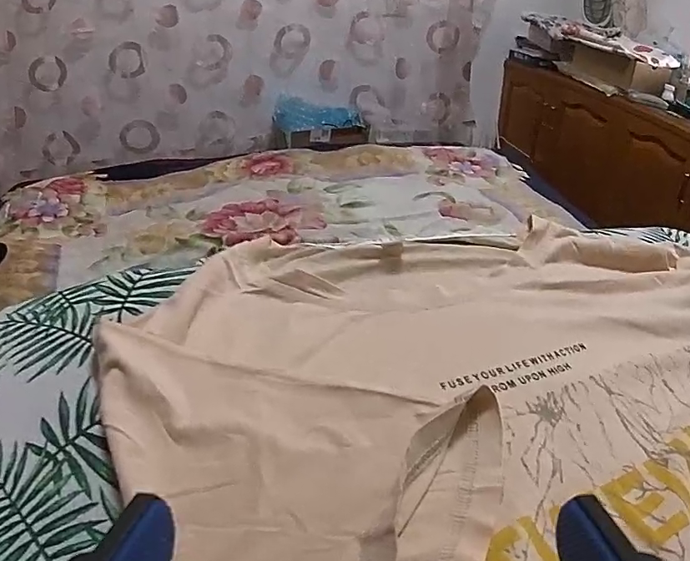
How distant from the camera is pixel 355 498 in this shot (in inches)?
8.12

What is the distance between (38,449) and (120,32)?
190.3cm

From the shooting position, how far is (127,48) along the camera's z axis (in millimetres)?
1695

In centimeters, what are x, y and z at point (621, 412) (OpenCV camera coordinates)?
(15.4, 6.9, 24.8)

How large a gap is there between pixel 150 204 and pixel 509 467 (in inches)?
45.10

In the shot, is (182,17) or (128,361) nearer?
(128,361)

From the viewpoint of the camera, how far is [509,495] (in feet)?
0.673

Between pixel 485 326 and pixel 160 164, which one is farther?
pixel 160 164

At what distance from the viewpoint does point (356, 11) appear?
1881 millimetres

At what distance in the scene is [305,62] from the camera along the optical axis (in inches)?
76.48

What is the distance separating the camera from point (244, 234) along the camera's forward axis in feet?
3.384

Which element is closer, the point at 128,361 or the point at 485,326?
the point at 128,361

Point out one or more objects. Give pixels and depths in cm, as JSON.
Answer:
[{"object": "limp beige printed cotton T-shirt", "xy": [288, 389], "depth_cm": 26.2}, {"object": "floral bed", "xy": [37, 472], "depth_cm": 21.0}]

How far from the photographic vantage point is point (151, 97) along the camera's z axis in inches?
71.80

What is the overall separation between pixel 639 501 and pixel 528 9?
2.401 metres

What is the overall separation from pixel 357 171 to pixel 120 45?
113.2cm

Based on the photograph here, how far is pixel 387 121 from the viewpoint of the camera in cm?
214.6

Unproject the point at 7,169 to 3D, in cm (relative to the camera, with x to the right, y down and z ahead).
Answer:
(-137.8, -51.0, 174.4)
